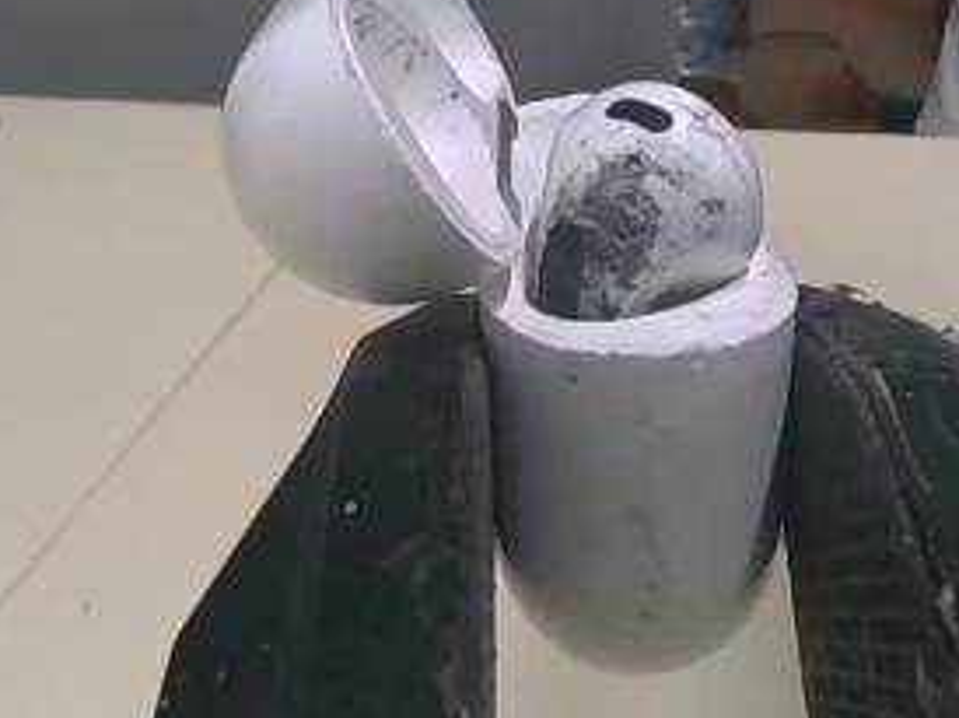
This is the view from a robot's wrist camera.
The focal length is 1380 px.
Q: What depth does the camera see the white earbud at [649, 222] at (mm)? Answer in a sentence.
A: In this image, the depth of the white earbud at [649, 222] is roughly 85 millimetres.
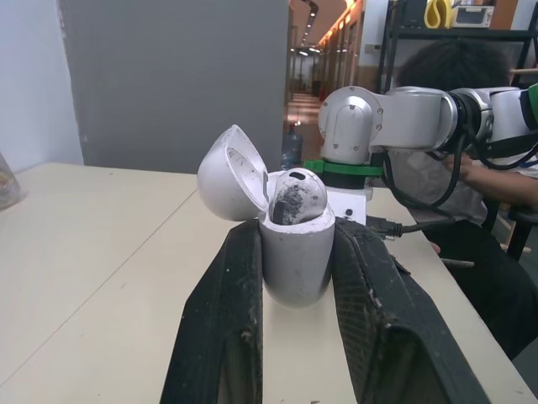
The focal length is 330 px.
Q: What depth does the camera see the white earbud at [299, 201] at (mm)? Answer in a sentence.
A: In this image, the depth of the white earbud at [299, 201] is roughly 82 millimetres.
